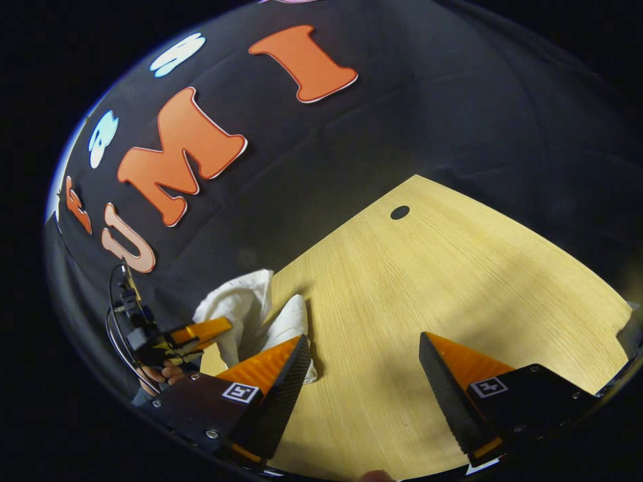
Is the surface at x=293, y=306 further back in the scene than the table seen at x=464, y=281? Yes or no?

yes

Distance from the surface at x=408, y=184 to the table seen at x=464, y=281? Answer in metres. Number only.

0.409

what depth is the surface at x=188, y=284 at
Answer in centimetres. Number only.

70.5

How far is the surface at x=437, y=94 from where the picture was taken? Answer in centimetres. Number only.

37.7

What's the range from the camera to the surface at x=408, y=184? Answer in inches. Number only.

22.6

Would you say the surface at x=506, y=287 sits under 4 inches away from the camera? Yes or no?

no

